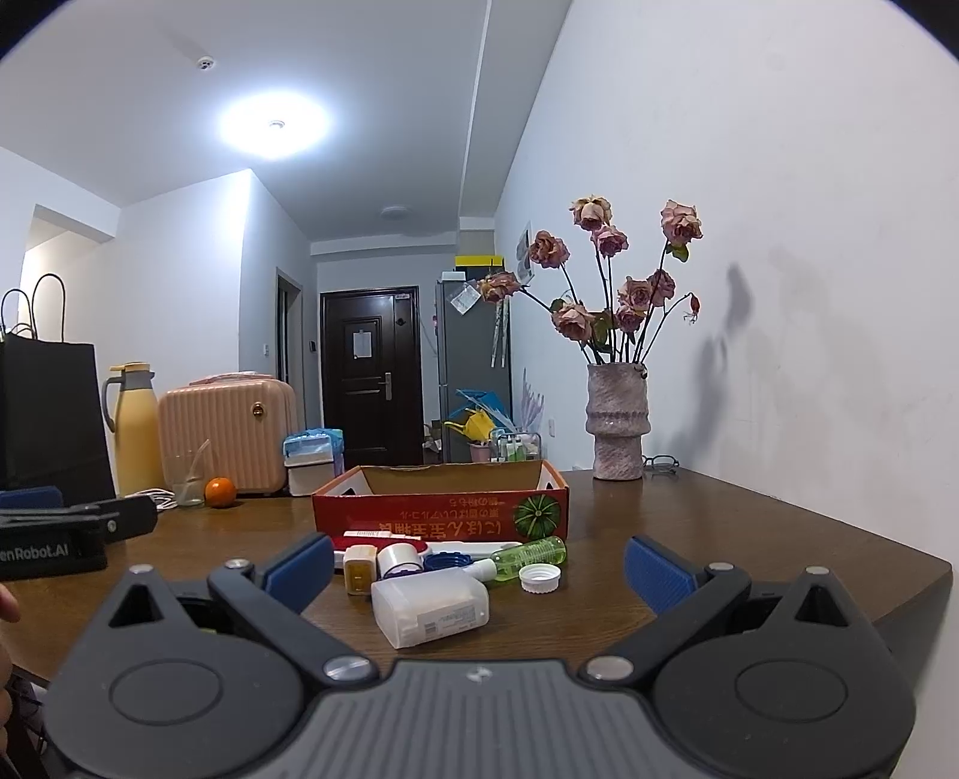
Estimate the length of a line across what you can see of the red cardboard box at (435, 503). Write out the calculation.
True size ≈ 32.8 cm
Endpoints: (314, 508), (568, 499)
Size in pixels = √((568 - 314)² + (508 - 499)²) = 254 px
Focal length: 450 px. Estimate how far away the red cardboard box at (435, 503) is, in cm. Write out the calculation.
Distance from the camera = focal length × true size / size in pixels = 450 × 32.8 / 254 = 58.1 cm
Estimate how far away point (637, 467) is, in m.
0.89
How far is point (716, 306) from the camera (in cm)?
80.4
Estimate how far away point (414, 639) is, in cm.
31.9
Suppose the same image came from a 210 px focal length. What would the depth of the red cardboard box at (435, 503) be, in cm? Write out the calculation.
Distance from the camera = focal length × true size / size in pixels = 210 × 32.8 / 254 = 27.1 cm
